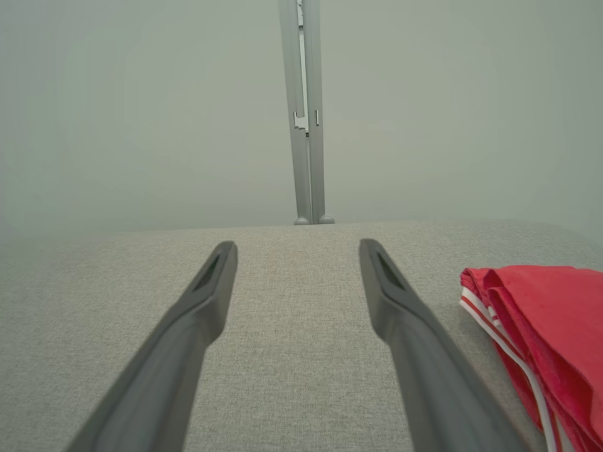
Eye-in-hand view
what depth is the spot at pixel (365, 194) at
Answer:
78.2 cm.
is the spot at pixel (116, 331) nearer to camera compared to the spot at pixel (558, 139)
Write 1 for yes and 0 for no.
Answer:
1
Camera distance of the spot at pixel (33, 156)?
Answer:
76.4 cm.
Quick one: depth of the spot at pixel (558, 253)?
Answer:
39.4 cm.
